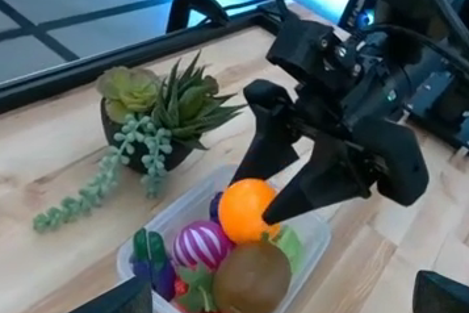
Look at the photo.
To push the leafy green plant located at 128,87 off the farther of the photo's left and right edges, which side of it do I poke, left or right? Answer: left
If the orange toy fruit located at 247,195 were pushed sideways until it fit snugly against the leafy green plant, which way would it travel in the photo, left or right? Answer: left
